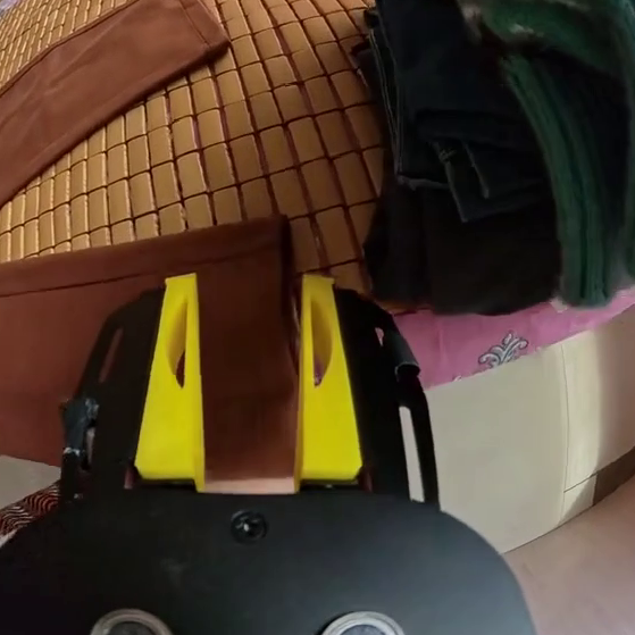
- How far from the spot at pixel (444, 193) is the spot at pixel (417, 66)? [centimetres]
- It's about 5.1 cm.
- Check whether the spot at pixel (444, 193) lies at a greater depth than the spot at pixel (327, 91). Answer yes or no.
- no
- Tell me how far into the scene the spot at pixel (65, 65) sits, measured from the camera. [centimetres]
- The depth is 18.2 cm.
